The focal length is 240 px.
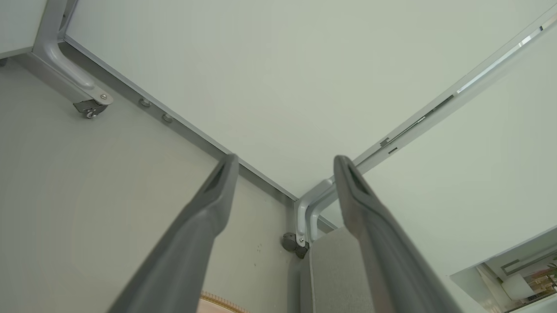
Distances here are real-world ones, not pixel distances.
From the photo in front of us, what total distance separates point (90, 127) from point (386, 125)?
0.884 meters

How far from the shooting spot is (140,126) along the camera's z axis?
75.3 centimetres

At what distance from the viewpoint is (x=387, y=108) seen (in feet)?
2.512

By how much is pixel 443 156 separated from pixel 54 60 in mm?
1219

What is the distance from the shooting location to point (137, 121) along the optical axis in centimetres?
75.7

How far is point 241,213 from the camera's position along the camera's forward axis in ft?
2.726

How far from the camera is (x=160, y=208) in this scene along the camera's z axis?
63.5cm

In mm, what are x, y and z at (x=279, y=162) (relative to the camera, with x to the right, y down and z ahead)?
(6, 22, 895)

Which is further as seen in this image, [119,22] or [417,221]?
[417,221]

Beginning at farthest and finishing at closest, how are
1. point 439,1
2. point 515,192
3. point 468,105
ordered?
point 515,192
point 468,105
point 439,1

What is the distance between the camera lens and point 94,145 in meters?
0.609

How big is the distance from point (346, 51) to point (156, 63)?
55.1 centimetres

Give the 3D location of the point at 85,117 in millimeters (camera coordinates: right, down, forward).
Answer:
(-522, -104, 635)

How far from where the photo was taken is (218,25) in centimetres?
63.2

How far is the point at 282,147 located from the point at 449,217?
82.6cm

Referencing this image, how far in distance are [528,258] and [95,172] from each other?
583.3cm

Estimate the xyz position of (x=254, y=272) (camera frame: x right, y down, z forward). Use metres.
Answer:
(-0.070, 0.342, 0.717)

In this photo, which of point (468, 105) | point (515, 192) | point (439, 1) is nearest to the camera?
point (439, 1)

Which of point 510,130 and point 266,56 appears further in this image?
point 510,130

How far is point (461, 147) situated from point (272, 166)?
2.246 feet

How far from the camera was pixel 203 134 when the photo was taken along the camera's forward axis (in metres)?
0.829

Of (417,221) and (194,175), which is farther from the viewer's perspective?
(417,221)

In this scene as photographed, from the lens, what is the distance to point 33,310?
0.369 m
